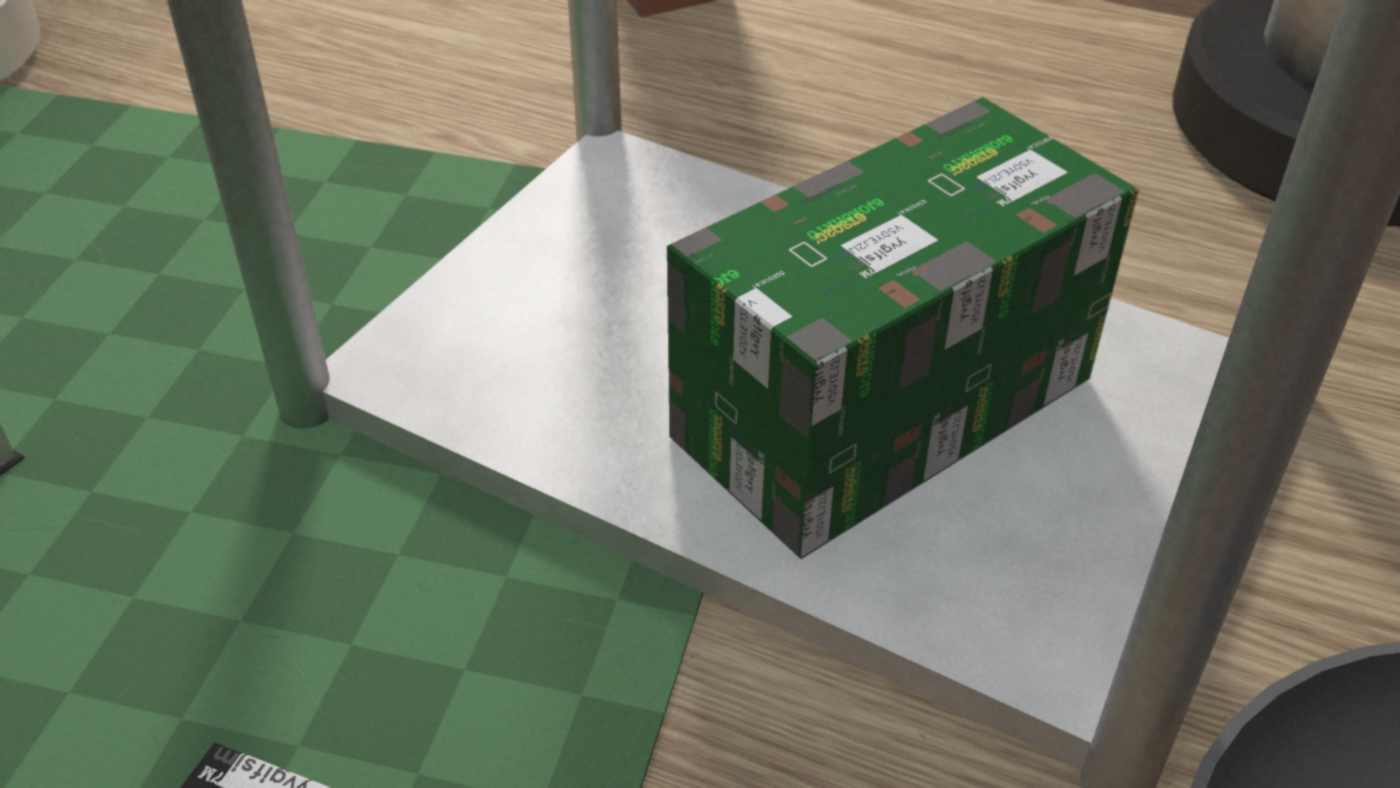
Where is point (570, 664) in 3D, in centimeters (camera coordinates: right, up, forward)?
(-3.5, -7.4, 39.7)

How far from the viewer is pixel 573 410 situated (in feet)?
1.480

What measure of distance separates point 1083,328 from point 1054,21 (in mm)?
267

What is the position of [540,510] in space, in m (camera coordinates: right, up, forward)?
(-0.048, -0.035, 0.433)

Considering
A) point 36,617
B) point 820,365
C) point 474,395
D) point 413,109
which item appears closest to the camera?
point 820,365

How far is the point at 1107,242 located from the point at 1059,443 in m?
0.064

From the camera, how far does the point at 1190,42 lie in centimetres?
58.1

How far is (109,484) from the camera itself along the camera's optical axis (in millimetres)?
444

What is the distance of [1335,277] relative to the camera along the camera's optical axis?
0.802 feet

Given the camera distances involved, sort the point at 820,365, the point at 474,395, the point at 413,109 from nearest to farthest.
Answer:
the point at 820,365 < the point at 474,395 < the point at 413,109

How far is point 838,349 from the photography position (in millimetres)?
360

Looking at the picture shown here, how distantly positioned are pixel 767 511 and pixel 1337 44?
0.221m

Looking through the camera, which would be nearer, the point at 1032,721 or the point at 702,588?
the point at 1032,721

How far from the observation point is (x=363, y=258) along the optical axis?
20.67 inches

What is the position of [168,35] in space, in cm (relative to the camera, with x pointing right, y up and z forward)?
(-23.5, 15.9, 64.3)

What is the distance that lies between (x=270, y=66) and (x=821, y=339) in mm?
362

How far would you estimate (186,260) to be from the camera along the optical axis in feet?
1.718

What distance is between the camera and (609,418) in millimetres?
449

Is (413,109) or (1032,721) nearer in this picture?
(1032,721)

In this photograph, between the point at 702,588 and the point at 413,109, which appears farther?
the point at 413,109

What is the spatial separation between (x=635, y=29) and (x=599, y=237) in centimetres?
17.2

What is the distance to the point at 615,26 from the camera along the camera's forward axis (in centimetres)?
53.4

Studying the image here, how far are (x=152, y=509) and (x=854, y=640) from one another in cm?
21.4
